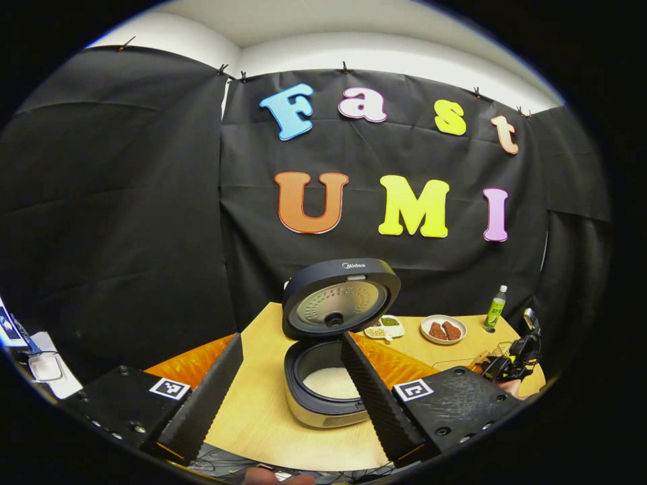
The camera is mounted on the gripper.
In this photo, of the rice cooker near x=332, y=386 and point x=422, y=172, the one closer to the camera is the rice cooker near x=332, y=386.
The distance from the camera to point x=283, y=206 comes out to 89.7 centimetres.
Judging by eye, point x=133, y=323 is 47.7 centimetres from the camera.
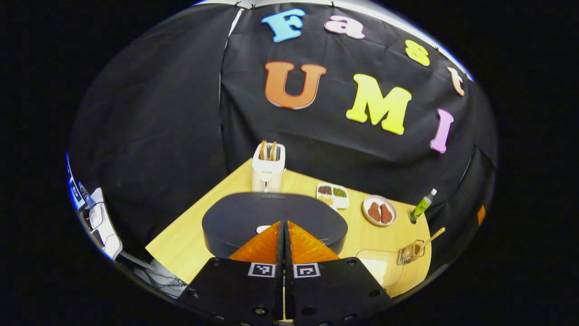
In this photo, of point x=220, y=88 and point x=370, y=90, the one closer to the camera is point x=370, y=90.
The distance from the camera to point x=310, y=99 comes out to 64.1 centimetres.
Judging by eye, point x=191, y=171 is 71.7 centimetres from the camera.
